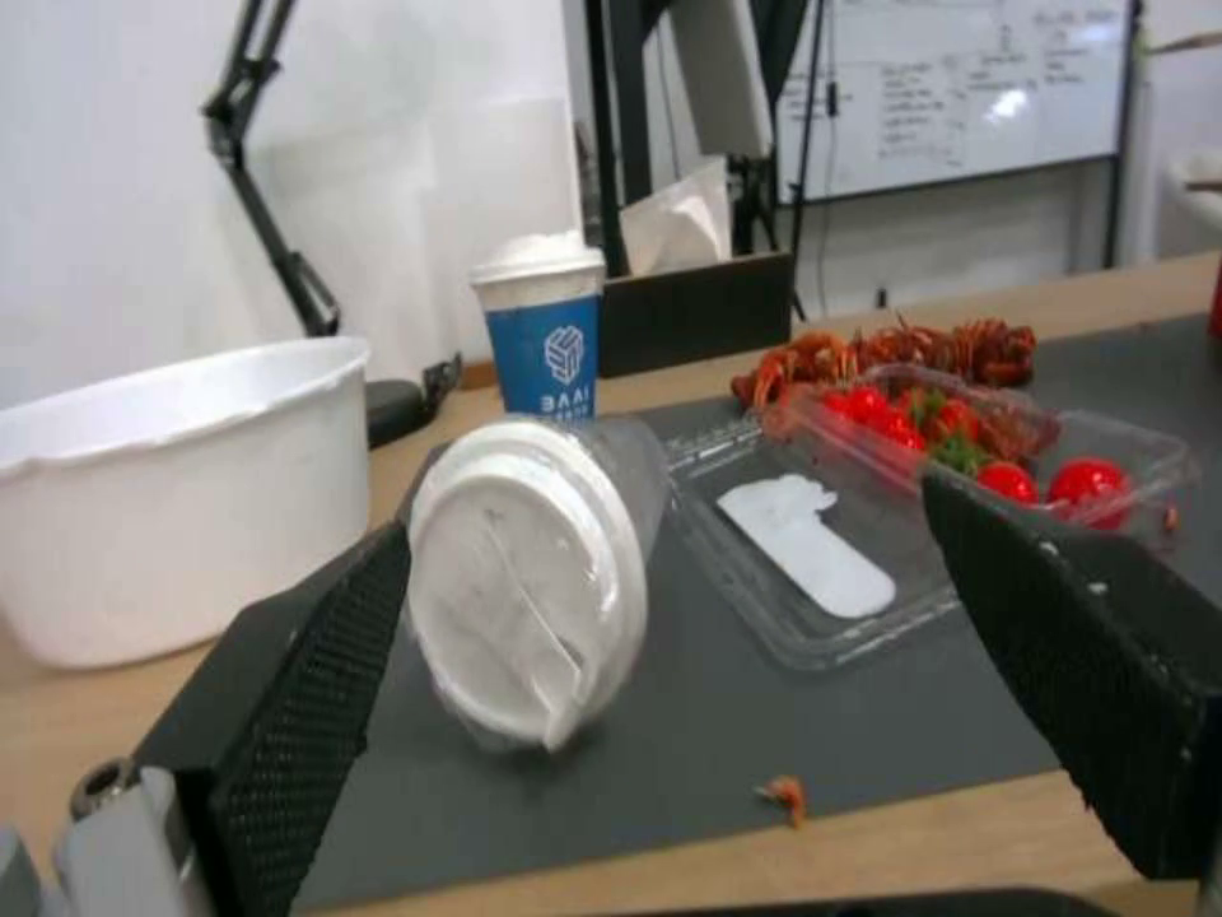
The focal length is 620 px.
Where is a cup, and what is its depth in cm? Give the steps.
Pixel: (541, 284)
Edges: (488, 326), (596, 326)
Size in the image = 596 − 488 = 108 px
True size ≈ 7.0 cm
Distance = focal length × true size / size in the image = 620 × 7.0 / 108 = 40.2 cm
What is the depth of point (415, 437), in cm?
59.7
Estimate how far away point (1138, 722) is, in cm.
7.2
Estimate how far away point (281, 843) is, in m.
0.08
